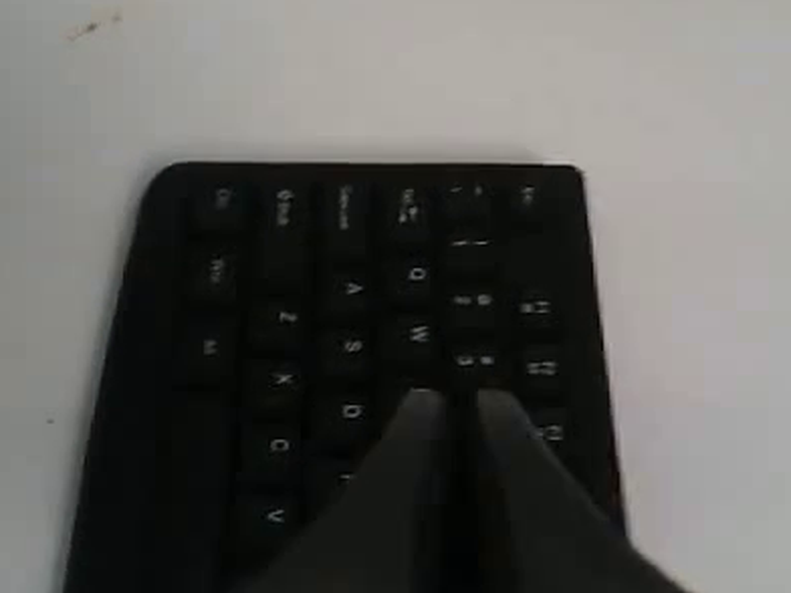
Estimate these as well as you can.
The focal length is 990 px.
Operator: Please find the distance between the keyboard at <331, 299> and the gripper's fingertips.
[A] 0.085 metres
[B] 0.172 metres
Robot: [B] 0.172 metres
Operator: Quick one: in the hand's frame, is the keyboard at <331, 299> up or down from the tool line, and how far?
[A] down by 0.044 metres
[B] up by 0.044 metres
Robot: [A] down by 0.044 metres
